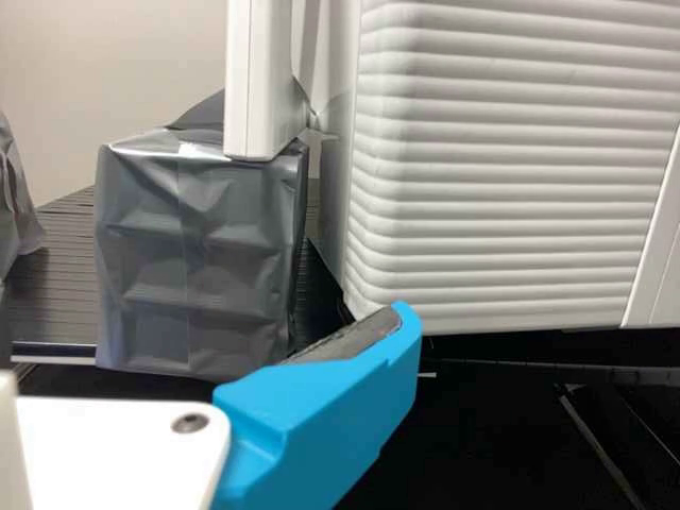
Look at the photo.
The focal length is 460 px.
[request] The surface at (230, 205) is how far from the camera? Round it. Don't use digits.
[reply] twenty centimetres
[request] From where this photo was taken, how far away is the surface at (95, 230)? Round it. Don't use digits.
[reply] twenty-one centimetres
[request] Please tell me the depth of the surface at (585, 345) as seen from the camera. Round it. Don't use digits.
[reply] twenty-eight centimetres
